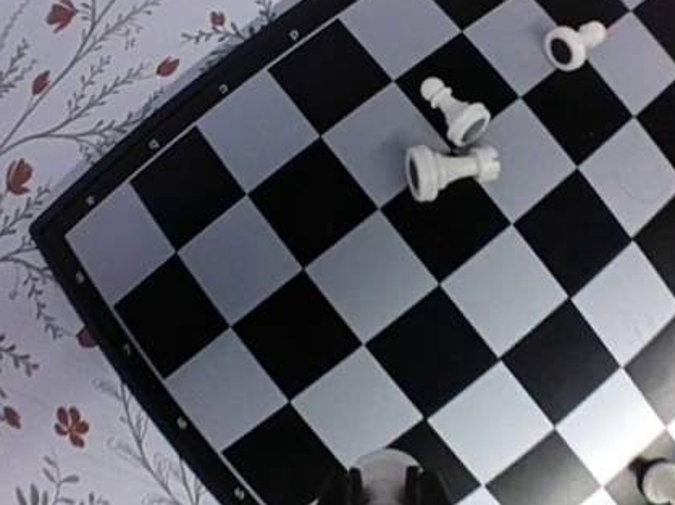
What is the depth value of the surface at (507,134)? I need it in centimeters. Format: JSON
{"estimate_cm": 17.8}
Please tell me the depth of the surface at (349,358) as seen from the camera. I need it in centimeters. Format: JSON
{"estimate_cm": 17.9}
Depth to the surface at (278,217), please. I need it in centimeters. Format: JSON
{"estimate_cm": 18.2}
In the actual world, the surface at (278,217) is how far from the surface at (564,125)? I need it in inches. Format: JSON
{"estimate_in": 4.1}
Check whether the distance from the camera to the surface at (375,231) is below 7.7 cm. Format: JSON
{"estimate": false}
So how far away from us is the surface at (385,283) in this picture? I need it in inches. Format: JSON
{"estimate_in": 7.0}
